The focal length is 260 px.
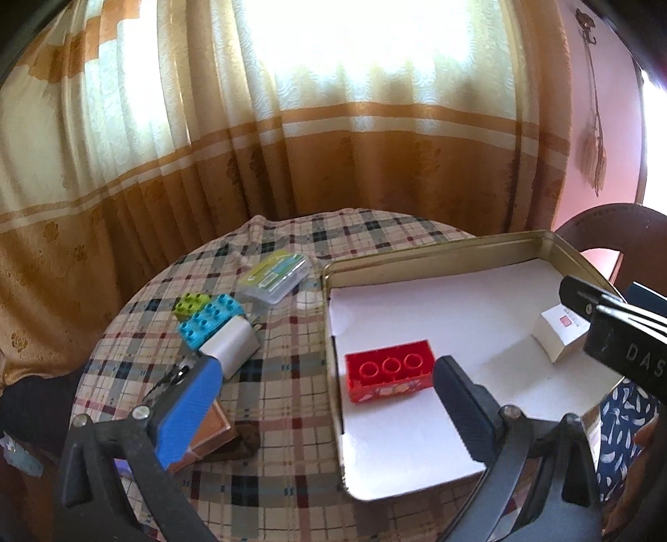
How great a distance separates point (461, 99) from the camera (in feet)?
1.267

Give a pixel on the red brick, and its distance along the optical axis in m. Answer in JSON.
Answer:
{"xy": [389, 368], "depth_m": 0.170}

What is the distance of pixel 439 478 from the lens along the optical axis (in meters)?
0.112

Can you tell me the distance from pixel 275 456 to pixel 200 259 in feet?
1.031

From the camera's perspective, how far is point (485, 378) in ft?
0.522

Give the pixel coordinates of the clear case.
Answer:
[275, 280]

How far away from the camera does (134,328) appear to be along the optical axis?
0.852 ft

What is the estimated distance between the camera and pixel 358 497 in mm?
84

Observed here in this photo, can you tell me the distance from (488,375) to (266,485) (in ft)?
0.596

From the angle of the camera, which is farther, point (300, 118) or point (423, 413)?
point (300, 118)

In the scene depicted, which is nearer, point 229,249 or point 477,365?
point 477,365

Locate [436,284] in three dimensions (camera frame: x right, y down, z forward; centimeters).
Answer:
(11.5, -0.2, 24.9)

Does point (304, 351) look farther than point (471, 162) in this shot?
No

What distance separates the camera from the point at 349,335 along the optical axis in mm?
219

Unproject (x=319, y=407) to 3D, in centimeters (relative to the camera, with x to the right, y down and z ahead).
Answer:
(-0.5, 9.3, 17.9)

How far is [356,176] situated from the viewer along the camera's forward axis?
0.526 metres

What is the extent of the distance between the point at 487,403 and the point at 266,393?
0.559 feet

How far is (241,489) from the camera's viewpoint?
0.423 feet

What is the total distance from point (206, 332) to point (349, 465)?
0.518 feet
